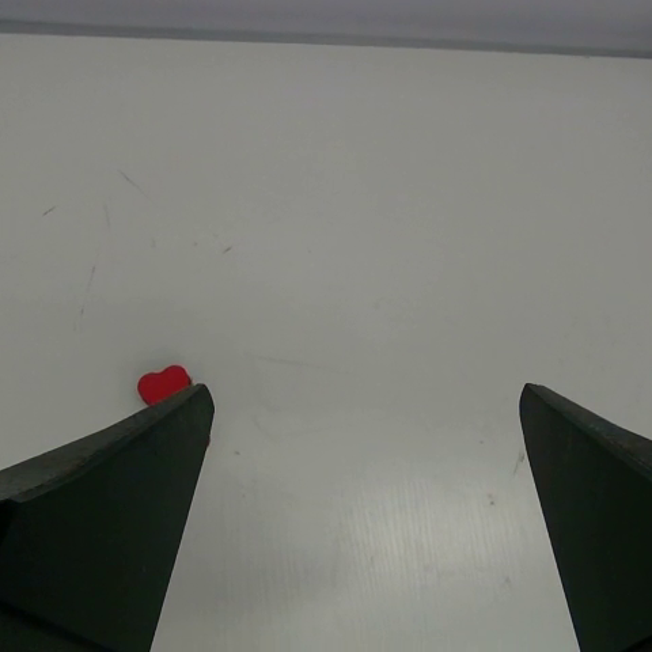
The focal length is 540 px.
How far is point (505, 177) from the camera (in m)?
0.556
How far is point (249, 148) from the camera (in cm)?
52.1
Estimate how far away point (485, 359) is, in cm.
47.9
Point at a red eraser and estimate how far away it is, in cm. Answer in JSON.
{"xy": [156, 386], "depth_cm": 40.9}
